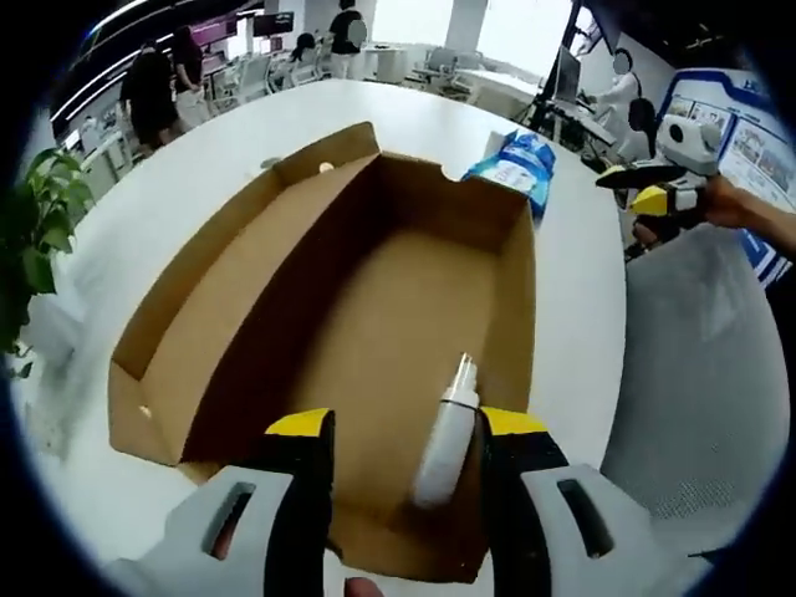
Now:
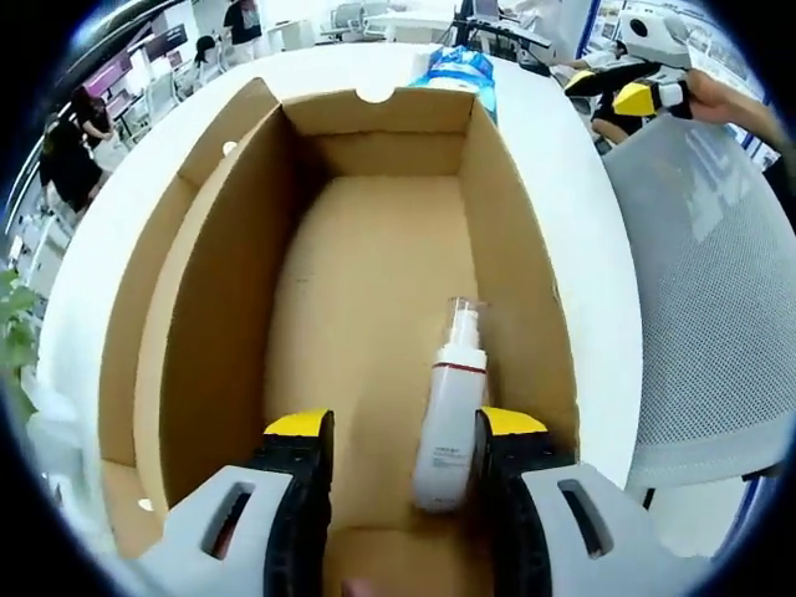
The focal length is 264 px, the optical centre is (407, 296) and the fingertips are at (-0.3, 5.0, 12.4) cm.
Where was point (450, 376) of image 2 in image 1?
[451, 411]
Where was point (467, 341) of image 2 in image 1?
[467, 386]
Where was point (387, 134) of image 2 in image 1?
[454, 206]
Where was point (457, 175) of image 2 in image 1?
[498, 257]
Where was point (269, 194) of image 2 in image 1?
[351, 223]
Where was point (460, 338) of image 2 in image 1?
[462, 383]
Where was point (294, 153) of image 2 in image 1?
[376, 193]
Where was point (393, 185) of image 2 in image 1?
[448, 247]
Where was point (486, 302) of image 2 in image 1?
[488, 364]
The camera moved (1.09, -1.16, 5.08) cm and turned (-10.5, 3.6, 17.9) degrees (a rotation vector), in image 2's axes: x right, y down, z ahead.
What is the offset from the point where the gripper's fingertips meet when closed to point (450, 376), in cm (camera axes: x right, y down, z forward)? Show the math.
Same point in image 1: (451, 411)
Lens distortion: too large to triangulate
Depth ≈ 12.2 cm
Right of the camera ≈ 2.1 cm
Down from the camera ≈ 3.9 cm
From the fingertips = (right, down, depth) - fingertips = (2.1, 3.9, 12.2) - (-0.3, 5.0, 12.4) = (2.4, -1.1, -0.2) cm
Is that point where the fingertips would close? maybe
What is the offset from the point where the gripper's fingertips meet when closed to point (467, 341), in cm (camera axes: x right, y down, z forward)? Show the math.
Same point in image 1: (467, 386)
Lens distortion: too large to triangulate
Depth ≈ 13.3 cm
Right of the camera = (x - centre x) × depth / focal length = (467 - 407) × 13.3 / 264 = 3.0 cm
Down from the camera = (y - centre y) × depth / focal length = (341 - 296) × 13.3 / 264 = 2.3 cm
From the fingertips = (right, down, depth) - fingertips = (3.0, 2.3, 13.3) - (-0.3, 5.0, 12.4) = (3.3, -2.7, 0.9) cm
Is that point where the fingertips would close? no
